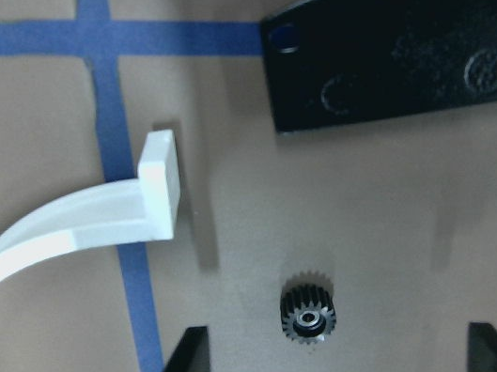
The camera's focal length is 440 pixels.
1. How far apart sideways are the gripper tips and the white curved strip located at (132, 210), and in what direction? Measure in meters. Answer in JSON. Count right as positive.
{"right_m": -0.063}
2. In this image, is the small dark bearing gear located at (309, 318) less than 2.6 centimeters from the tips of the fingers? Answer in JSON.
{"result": true}
